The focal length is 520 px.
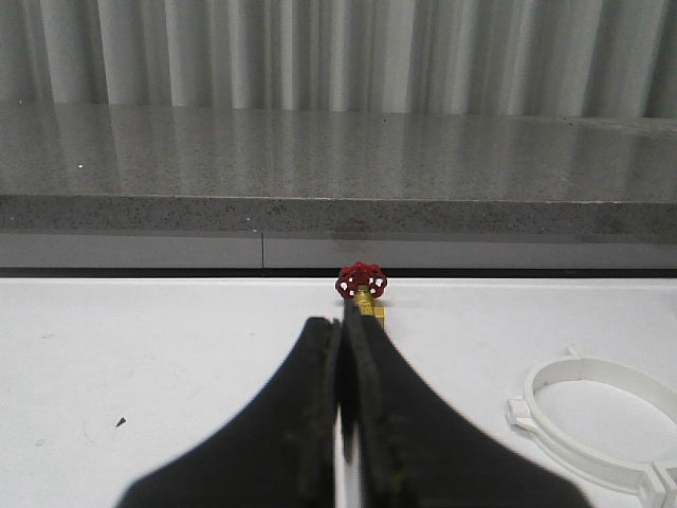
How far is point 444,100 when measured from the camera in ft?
3.599

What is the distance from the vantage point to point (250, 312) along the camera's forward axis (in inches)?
20.32

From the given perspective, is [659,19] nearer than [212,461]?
No

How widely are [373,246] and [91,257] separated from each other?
1.026 ft

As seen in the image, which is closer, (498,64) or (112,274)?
(112,274)

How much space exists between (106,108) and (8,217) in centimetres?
54.4

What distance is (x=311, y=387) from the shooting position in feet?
0.288

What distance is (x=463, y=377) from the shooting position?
430mm

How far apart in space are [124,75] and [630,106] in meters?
1.055

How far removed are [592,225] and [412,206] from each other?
204mm

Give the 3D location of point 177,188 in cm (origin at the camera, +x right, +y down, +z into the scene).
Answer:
(-17.7, -4.5, 56.7)

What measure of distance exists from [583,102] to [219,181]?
845 millimetres

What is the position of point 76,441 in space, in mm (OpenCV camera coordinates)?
(-178, 143, 355)

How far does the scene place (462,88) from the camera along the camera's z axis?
3.540 ft

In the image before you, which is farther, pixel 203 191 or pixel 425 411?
pixel 203 191

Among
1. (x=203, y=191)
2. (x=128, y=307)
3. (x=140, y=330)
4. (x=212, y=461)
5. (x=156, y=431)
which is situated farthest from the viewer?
(x=203, y=191)

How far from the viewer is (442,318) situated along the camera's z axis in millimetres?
515

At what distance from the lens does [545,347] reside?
1.550 feet

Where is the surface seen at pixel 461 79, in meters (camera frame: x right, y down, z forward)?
(0.251, -0.309, 1.070)

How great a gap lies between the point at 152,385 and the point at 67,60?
0.884 m

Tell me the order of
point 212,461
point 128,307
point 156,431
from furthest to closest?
point 128,307 → point 156,431 → point 212,461

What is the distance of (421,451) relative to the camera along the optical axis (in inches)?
2.63

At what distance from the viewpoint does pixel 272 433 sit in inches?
2.83
